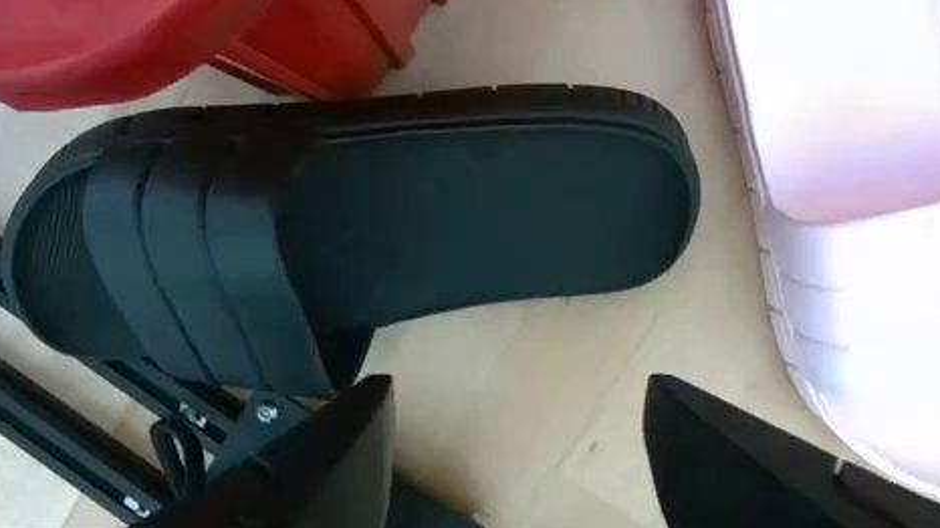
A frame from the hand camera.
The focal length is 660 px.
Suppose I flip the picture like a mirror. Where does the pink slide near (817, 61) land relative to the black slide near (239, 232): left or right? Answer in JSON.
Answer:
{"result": "left"}
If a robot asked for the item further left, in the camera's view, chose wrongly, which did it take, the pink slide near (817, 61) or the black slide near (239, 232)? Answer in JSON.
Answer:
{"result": "the pink slide"}
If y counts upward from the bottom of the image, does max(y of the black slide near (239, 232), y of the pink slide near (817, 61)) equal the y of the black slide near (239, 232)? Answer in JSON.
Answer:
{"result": "no"}
